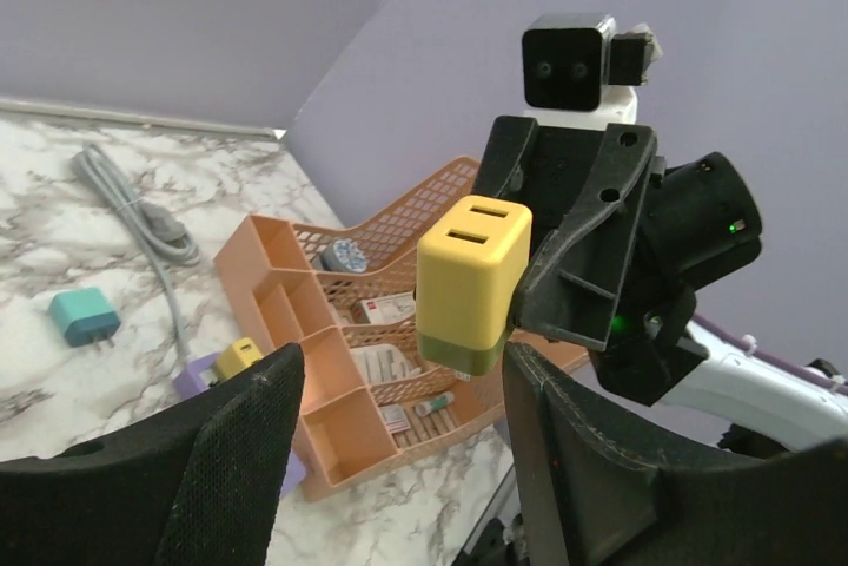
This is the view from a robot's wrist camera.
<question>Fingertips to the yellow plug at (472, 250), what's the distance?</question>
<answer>The yellow plug at (472, 250) lies roughly 3.6 cm from the fingertips.</answer>
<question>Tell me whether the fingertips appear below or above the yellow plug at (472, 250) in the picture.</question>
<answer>In the picture, the fingertips are below the yellow plug at (472, 250).</answer>
